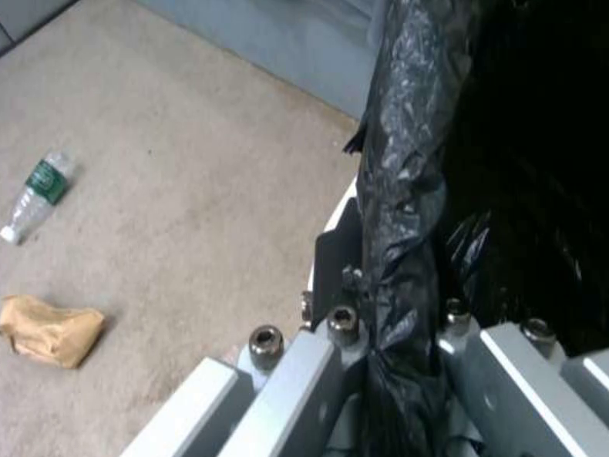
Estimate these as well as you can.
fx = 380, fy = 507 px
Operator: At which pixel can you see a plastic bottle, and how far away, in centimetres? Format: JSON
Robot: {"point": [37, 196], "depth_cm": 81}
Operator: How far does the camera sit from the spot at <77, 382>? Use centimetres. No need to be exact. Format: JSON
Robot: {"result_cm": 59}
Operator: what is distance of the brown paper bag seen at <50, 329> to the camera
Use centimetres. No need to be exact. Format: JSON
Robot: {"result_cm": 59}
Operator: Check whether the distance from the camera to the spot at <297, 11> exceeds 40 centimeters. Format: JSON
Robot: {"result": true}
